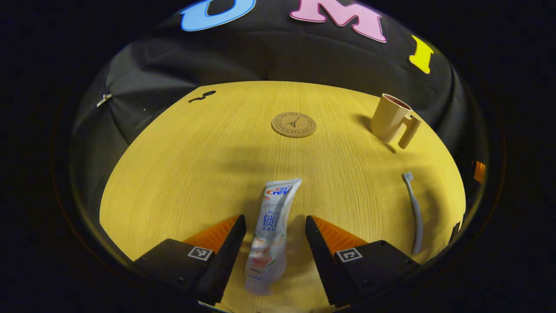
does the camera sit more than 21 cm from the toothpaste located at 270,237

no

How far is pixel 296,93 from me, looking through this camera in cm?

It's 39 cm away.

What's the depth to pixel 254,194 in cm?

17 cm, roughly.

I'm trying to tell which is farther from the camera, pixel 228,107 or pixel 220,167.

Pixel 228,107 sits farther back.

From this vantage point, how far off is pixel 183,205 in cm?

Approximately 15 cm.

